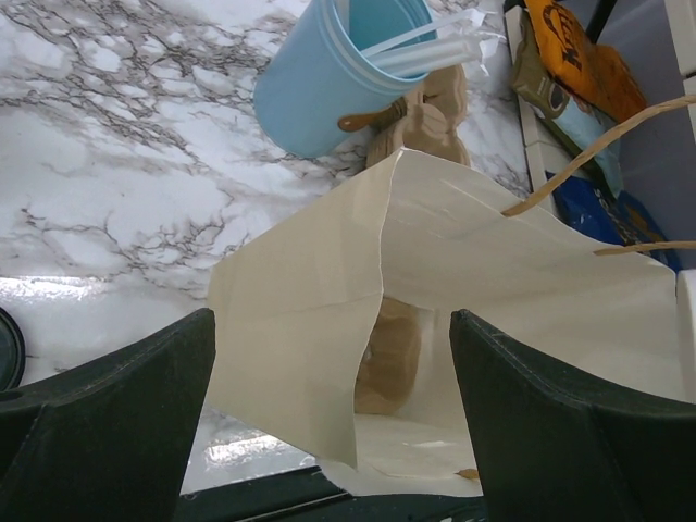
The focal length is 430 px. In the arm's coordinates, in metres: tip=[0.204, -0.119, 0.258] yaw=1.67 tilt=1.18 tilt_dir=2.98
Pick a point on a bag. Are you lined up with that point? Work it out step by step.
Bag: pixel (424, 233)
Going straight down, the gripper lands at: (240, 335)
Gap right in the picture ≈ 0.081 m
Gap up in the picture ≈ 0.055 m
Picture right, in the arm's axes = (cos(yaw), sin(yaw)) = (cos(1.67), sin(1.67)) = (-0.099, 0.995)
Picture up, in the arm's axes = (-sin(yaw), cos(yaw)) = (-0.995, -0.099)
Move = gap right × picture right + gap up × picture up = 0.081 × (-0.099, 0.995) + 0.055 × (-0.995, -0.099) = (-0.063, 0.075) m
New position = tip + move = (0.204, -0.119) + (-0.063, 0.075) = (0.141, -0.044) m
Length of the move = √((-0.063)² + 0.075²) = 0.098 m
Lined up (within 0.02 m)? 0.098 ≥ 0.02, so no
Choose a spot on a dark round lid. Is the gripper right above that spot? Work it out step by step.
Dark round lid: pixel (11, 334)
Going straight down, the gripper lands at: (240, 335)
Gap right in the picture ≈ -0.116 m
Gap up in the picture ≈ 0.004 m
Picture right, in the arm's axes = (cos(yaw), sin(yaw)) = (cos(1.67), sin(1.67)) = (-0.099, 0.995)
Picture up, in the arm's axes = (-sin(yaw), cos(yaw)) = (-0.995, -0.099)
Move = gap right × picture right + gap up × picture up = -0.116 × (-0.099, 0.995) + 0.004 × (-0.995, -0.099) = (0.008, -0.116) m
New position = tip + move = (0.204, -0.119) + (0.008, -0.116) = (0.212, -0.235) m
Length of the move = √(0.008² + (-0.116)²) = 0.116 m
Lined up (within 0.02 m)? 0.116 ≥ 0.02, so no
